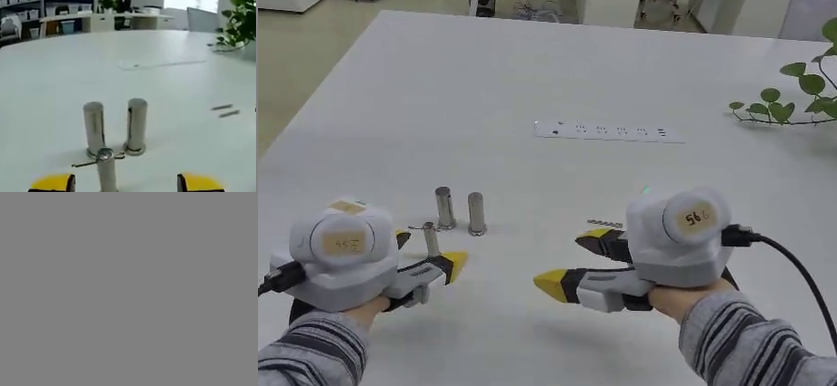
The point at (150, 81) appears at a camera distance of 0.378 m.
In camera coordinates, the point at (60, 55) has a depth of 0.539 m.
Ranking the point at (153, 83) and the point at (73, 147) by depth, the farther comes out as the point at (153, 83).
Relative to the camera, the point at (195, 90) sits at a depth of 0.348 m.
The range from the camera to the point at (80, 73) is 0.408 m.
